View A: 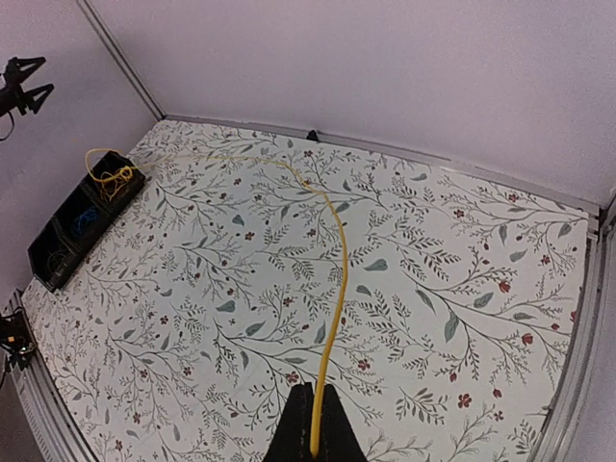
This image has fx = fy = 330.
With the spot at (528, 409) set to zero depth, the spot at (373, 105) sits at 24.6 centimeters.
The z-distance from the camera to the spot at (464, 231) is 42.1 centimeters.
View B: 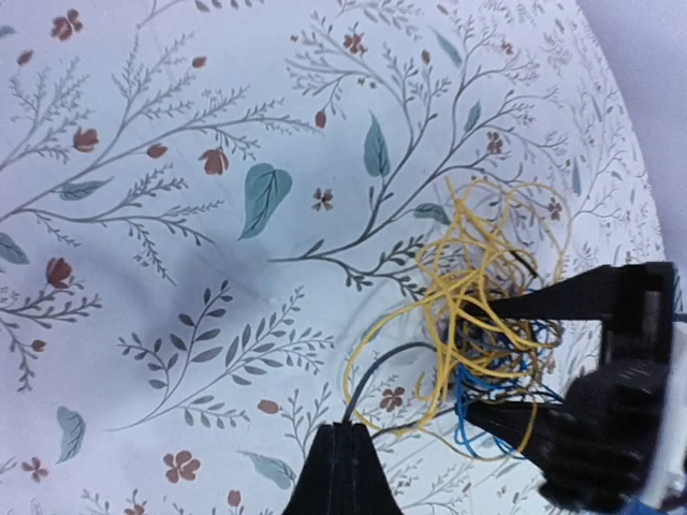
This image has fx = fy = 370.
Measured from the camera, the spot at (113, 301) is 12.1 centimeters away.
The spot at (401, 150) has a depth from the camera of 17.9 centimeters.
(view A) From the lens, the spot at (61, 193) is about 78.1 centimeters away.
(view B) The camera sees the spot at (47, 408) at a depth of 10.5 centimeters.
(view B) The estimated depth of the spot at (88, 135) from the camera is 11.8 centimeters.
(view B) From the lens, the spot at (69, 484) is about 10.5 centimeters away.
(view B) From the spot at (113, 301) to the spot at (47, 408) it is 5.6 centimeters.
